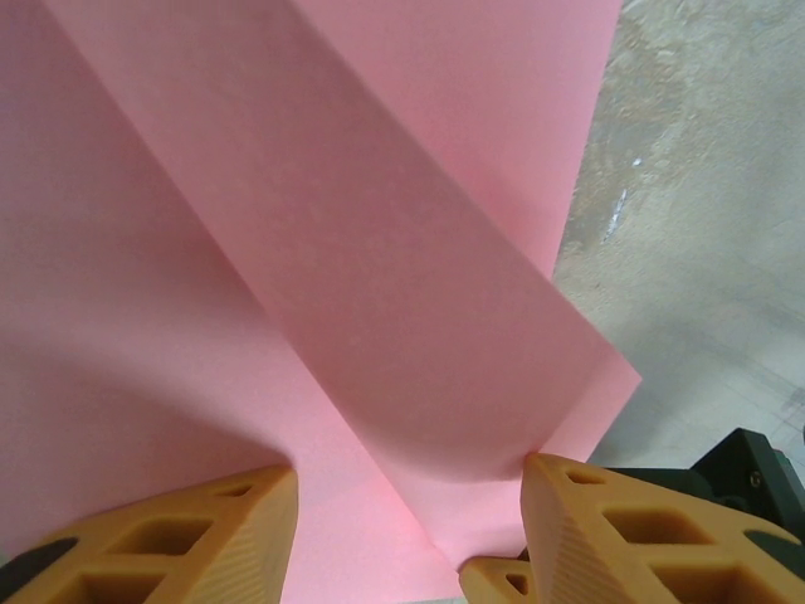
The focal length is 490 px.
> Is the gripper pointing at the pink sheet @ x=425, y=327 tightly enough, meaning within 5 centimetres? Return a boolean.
True
